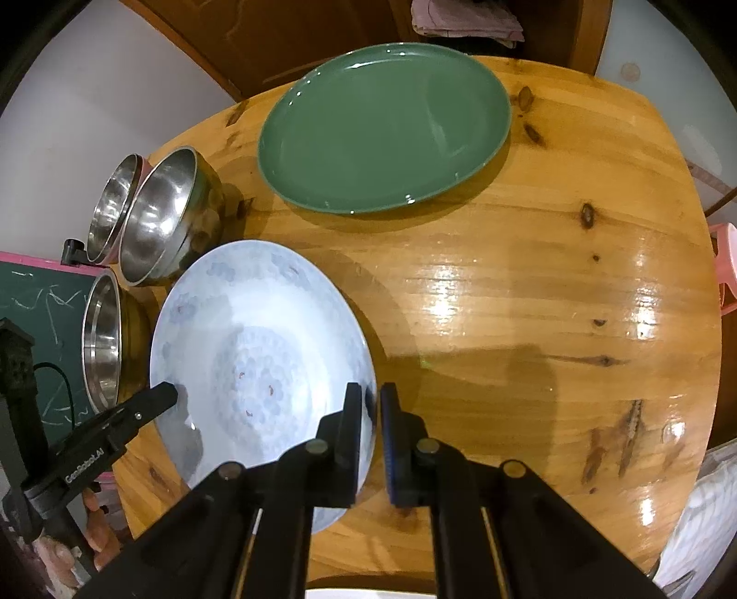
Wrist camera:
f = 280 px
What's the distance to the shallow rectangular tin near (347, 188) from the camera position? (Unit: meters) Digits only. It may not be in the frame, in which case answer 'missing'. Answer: missing
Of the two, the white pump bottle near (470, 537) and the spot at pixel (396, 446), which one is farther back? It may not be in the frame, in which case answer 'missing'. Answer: missing
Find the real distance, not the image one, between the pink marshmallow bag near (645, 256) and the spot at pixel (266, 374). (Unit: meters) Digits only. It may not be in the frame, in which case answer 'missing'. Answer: missing
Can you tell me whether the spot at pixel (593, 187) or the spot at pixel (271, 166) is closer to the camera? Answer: spot at pixel (593, 187)
